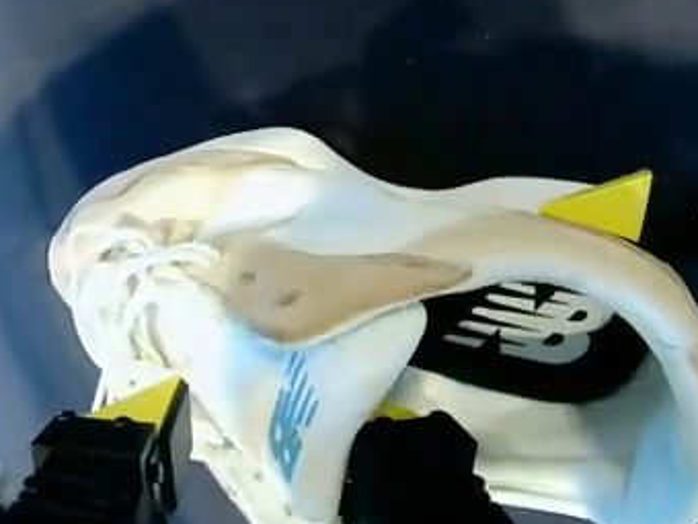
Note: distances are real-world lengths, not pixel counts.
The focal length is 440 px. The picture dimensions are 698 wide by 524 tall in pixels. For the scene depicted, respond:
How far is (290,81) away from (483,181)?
0.314 ft

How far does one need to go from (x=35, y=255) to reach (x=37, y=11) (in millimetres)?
182

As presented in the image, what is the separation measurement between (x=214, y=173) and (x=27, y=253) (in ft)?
0.727

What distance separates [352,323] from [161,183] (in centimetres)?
11.4

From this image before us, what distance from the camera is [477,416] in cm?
14.6

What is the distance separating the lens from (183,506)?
297 mm

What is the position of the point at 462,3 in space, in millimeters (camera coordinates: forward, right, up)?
(156, 54, 105)

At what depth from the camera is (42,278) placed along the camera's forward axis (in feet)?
0.870

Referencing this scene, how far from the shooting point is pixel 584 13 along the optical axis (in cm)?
14.4

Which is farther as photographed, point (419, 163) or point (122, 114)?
point (122, 114)

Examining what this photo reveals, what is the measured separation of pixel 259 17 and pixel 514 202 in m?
0.139

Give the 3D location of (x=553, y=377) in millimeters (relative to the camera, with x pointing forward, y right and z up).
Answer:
(147, 78, -44)

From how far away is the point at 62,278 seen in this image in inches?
6.91

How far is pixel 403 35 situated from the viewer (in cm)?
16.6

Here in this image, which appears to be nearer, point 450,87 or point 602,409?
point 602,409

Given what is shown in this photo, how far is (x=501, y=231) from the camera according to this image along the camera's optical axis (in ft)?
0.344

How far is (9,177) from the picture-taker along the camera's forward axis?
9.75 inches

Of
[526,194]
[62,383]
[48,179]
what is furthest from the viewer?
[62,383]

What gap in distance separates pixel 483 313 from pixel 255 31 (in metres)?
0.157

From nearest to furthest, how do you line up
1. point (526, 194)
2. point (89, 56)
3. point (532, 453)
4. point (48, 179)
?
point (532, 453), point (526, 194), point (89, 56), point (48, 179)

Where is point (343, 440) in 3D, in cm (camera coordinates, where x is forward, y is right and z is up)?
(8.7, 0.0, -3.8)

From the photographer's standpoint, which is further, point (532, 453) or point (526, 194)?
point (526, 194)

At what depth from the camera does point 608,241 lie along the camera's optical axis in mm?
107
